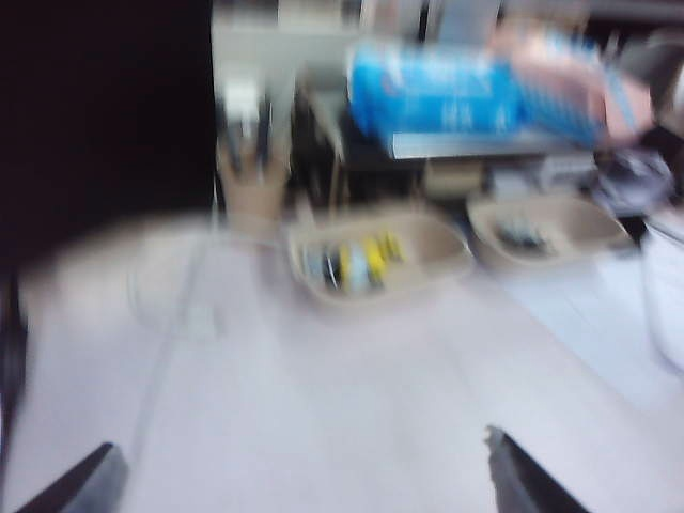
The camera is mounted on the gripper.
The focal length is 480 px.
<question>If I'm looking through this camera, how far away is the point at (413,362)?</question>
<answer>approx. 44.0 cm</answer>
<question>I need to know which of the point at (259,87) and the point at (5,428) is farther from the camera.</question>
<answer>the point at (259,87)</answer>
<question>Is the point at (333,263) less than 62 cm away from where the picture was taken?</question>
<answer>yes</answer>
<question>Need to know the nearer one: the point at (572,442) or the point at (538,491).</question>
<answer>the point at (538,491)</answer>
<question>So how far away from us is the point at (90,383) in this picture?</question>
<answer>approx. 38.8 cm</answer>
